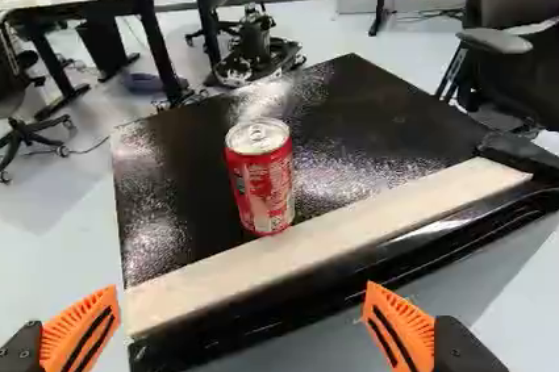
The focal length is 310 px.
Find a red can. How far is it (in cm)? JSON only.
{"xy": [259, 147], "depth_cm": 25.2}
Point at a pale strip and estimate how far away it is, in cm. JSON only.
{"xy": [200, 285], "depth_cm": 28.8}
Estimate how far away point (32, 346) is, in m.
0.127
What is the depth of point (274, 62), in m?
2.257
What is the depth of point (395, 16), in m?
2.901
